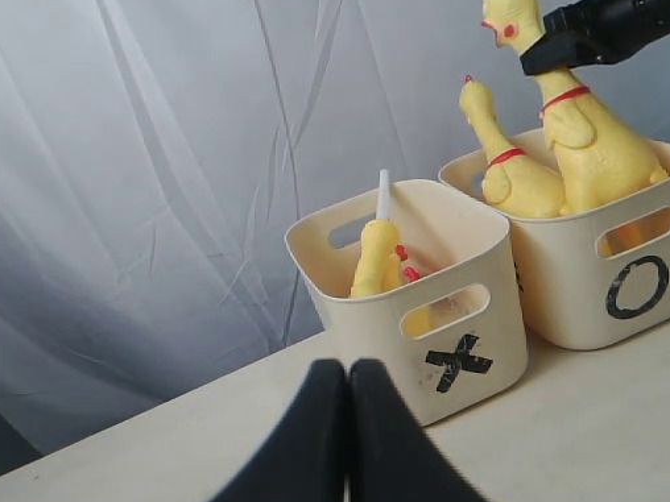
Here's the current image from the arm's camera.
camera range gap point 69,417 over point 555,124 = 41.2 centimetres
camera range gap point 186,473 over point 595,36 = 8.4 centimetres
camera range gap point 249,356 over point 542,194 = 32.4 centimetres
distance from camera to point 550,289 = 58.0 centimetres
